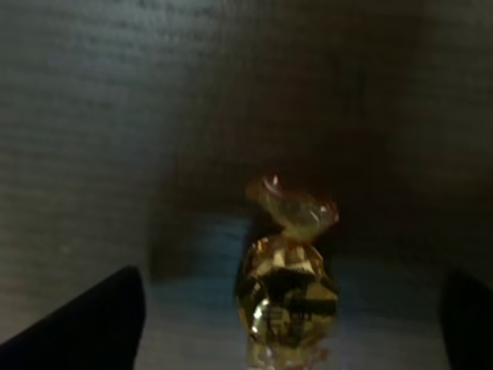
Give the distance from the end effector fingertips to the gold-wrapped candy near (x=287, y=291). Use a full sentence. The gap from the gripper tips to the gold-wrapped candy near (x=287, y=291) is around 1.1 cm.
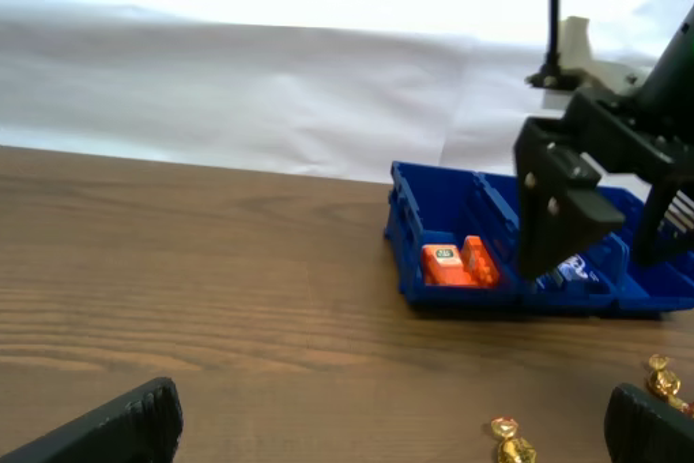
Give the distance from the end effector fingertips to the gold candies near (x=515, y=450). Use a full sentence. The gap from the gripper tips to the gold candies near (x=515, y=450) is around 22.1 cm.
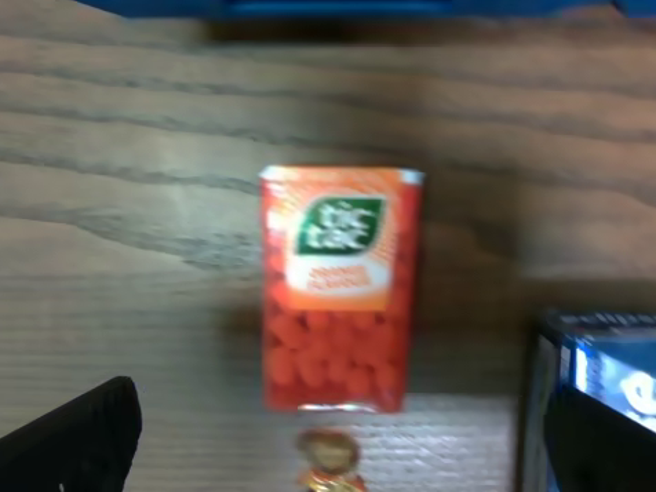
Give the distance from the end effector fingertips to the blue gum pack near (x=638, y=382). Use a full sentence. The gap from the gripper tips to the blue gum pack near (x=638, y=382) is around 7.2 cm.
